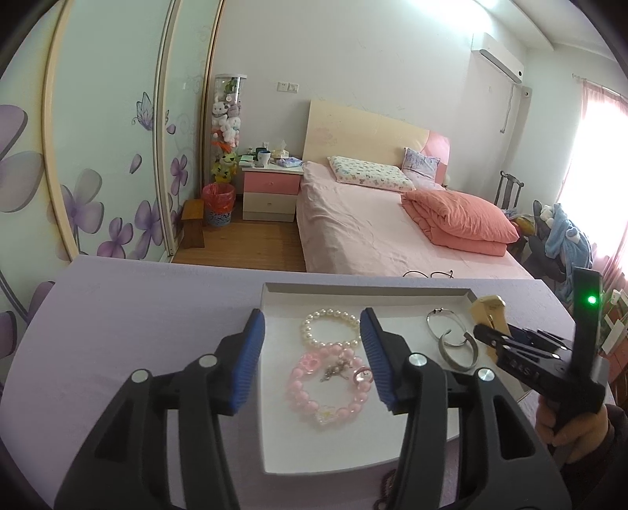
Query: the camera and pixel 165,180 less than 2000 mm apart?
Options: No | Yes
Result: Yes
Query: the camera and pixel 209,391 less than 30 mm apart?
Options: Yes | No
Result: No
Query: the camera and pixel 340,55 less than 2300 mm apart?
Options: No | Yes
Result: Yes
Query: the camera and pixel 439,271 less than 2000 mm apart?
Options: Yes | No
Result: Yes
